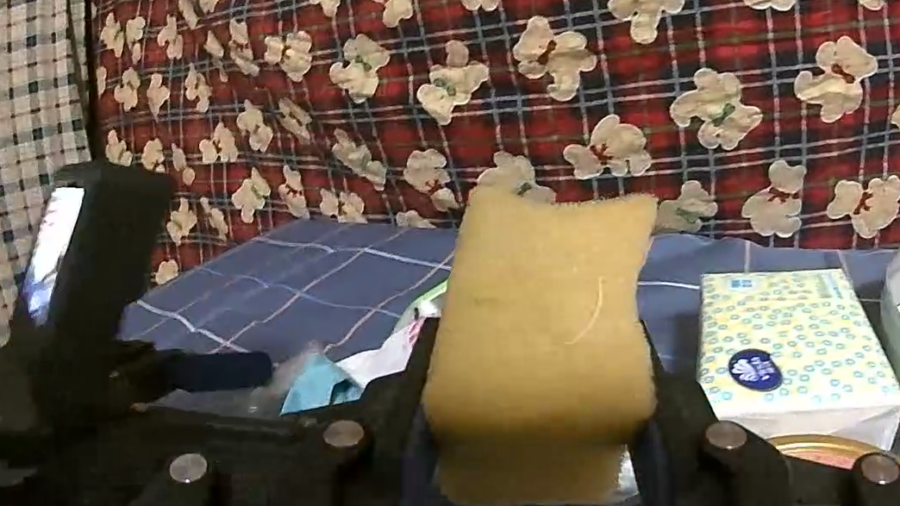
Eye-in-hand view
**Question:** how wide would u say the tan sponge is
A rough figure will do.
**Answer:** Roughly 0.04 metres

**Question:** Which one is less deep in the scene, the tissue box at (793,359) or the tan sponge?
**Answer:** The tan sponge

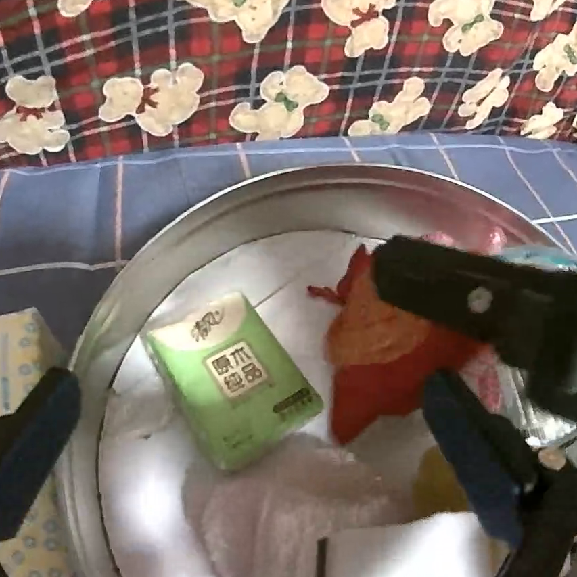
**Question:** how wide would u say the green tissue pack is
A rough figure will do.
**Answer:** Roughly 0.05 metres

